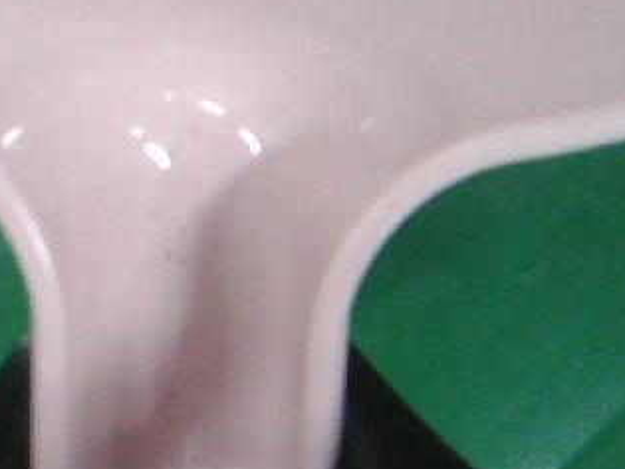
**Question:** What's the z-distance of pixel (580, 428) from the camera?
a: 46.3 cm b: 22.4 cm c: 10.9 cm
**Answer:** b

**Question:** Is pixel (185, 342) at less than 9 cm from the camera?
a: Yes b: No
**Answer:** b

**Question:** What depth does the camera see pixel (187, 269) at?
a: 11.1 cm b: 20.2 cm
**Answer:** a

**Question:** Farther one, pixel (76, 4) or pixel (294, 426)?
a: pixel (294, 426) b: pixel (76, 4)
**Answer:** b

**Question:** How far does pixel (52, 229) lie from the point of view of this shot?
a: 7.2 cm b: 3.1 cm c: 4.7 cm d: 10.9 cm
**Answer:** d

